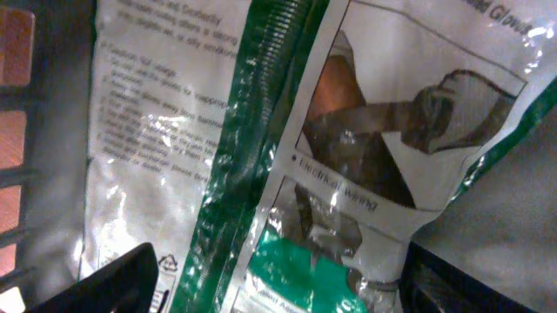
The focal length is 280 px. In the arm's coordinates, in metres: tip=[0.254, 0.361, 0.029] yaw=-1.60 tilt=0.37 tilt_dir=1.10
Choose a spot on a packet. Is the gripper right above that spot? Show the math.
Packet: at (302, 118)
Going straight down, the gripper lands at: (276, 257)
Offset right in the image ~ 0.008 m
Offset up in the image ~ 0.047 m
Image right, in the arm's axes = (cos(yaw), sin(yaw)) = (cos(-1.60), sin(-1.60)) = (-0.029, -1.000)
Image up, in the arm's axes = (-sin(yaw), cos(yaw)) = (1.000, -0.029)
Move = offset right * image right + offset up * image up = 0.008 * (-0.029, -1.000) + 0.047 * (1.000, -0.029) = (0.047, -0.009) m
Target = tip + move = (0.254, 0.361) + (0.047, -0.009) = (0.301, 0.352) m
Distance to move = sqrt(0.047**2 + (-0.009)**2) = 0.048 m
Lined up (within 0.02 m)? 0.048 >= 0.02, so no
